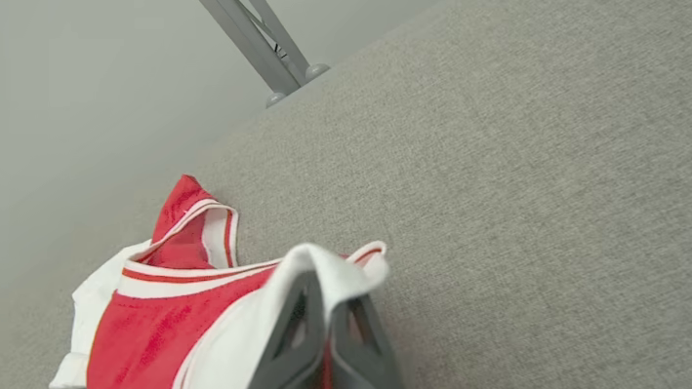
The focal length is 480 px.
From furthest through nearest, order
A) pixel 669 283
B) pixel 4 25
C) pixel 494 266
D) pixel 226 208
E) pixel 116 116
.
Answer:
1. pixel 116 116
2. pixel 4 25
3. pixel 226 208
4. pixel 494 266
5. pixel 669 283

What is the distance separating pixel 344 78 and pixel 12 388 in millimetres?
345

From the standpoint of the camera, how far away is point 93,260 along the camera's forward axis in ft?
1.303

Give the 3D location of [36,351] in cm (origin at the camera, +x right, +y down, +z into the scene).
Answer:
(-23.7, 12.1, 35.2)

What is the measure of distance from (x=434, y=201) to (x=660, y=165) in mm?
95

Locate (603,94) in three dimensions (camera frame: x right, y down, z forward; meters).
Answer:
(0.122, -0.048, 0.235)

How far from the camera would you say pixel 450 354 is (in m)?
0.192

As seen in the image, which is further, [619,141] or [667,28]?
[667,28]

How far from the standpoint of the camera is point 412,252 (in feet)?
0.758

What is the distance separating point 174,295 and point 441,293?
0.424 feet

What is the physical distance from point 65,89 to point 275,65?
0.292 m

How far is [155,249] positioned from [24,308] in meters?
0.226

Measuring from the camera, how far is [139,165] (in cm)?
74.7

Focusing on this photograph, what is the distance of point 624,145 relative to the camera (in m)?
0.211

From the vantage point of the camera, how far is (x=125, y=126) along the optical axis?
0.697 metres

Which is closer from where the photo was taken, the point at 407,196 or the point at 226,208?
the point at 407,196

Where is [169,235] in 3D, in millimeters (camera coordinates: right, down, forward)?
(-111, 26, 298)

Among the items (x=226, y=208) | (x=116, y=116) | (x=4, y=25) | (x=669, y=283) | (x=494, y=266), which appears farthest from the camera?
(x=116, y=116)

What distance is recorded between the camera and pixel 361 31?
0.669 metres

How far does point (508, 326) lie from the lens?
0.616 ft

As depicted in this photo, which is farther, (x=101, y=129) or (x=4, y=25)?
(x=101, y=129)

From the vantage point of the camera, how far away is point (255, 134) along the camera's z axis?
0.404 meters

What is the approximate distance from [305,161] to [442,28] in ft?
0.468
